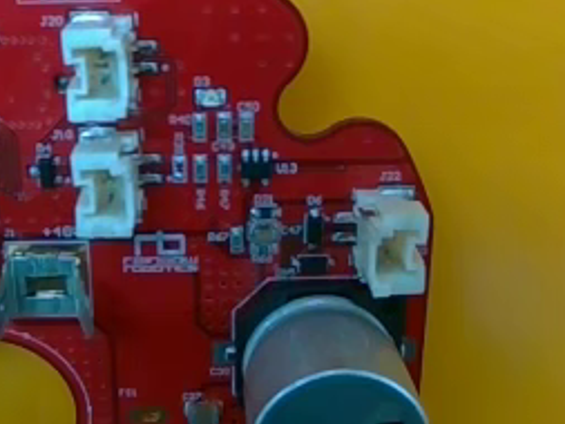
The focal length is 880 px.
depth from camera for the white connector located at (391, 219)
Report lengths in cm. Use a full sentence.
The distance between the lens and the white connector located at (391, 219) is 9 cm.
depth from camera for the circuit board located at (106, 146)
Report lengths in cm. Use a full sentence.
The distance between the lens and the circuit board located at (106, 146) is 9 cm.
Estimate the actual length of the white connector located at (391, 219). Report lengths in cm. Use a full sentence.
At its longest, the white connector located at (391, 219) measures roughly 1 cm.
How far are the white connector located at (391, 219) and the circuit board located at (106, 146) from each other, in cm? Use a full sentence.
The distance separating the white connector located at (391, 219) and the circuit board located at (106, 146) is roughly 3 cm.
